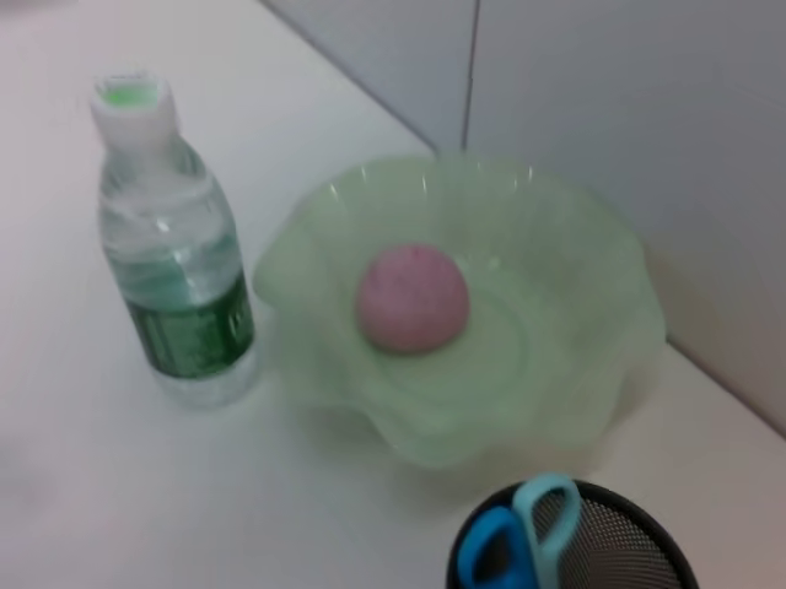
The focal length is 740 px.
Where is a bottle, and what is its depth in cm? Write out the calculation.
Position in the image: (165, 215)
Edge pixels: (105, 253), (235, 227)
Span in the image = √((235 - 105)² + (253 - 227)²) = 133 px
Actual span ≈ 5.8 cm
Distance from the camera = focal length · actual span / span in the image = 740 · 5.8 / 133 = 32.3 cm
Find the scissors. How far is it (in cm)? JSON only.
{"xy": [531, 567], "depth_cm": 25.7}
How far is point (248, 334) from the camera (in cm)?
39.3
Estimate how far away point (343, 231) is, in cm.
44.8
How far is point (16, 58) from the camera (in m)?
0.635
